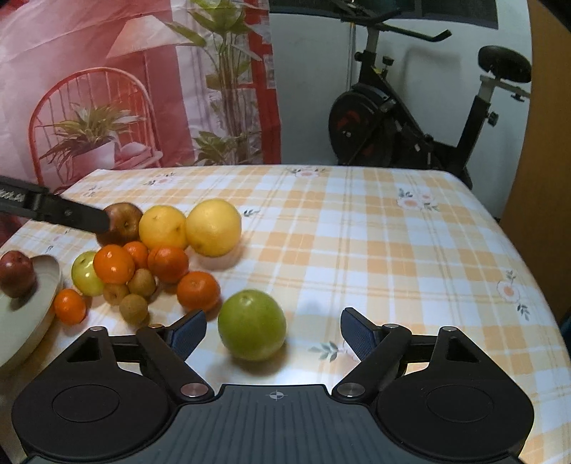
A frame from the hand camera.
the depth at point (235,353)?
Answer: 15.9 centimetres
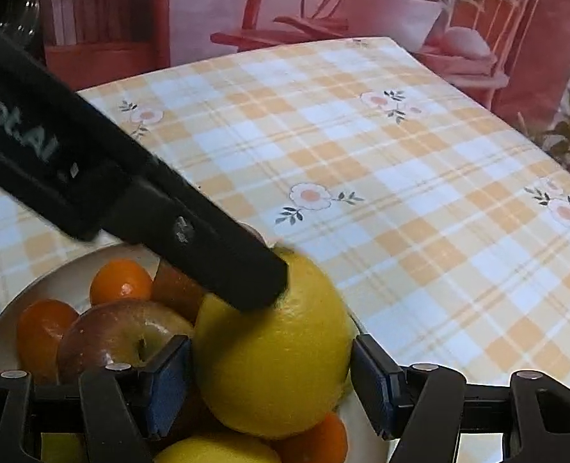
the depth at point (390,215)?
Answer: 33.8 centimetres
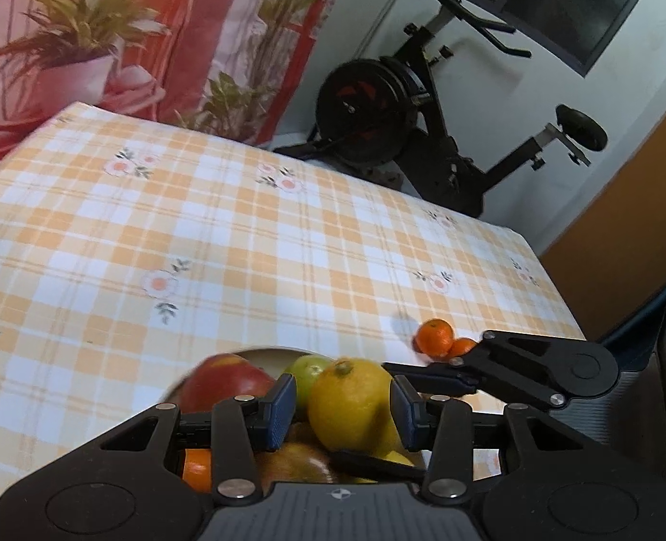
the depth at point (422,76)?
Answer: 118.4 centimetres
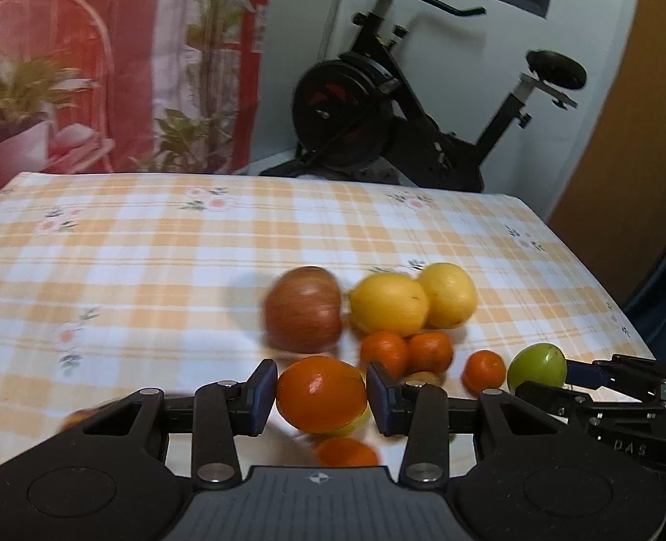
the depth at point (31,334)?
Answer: 21.4 centimetres
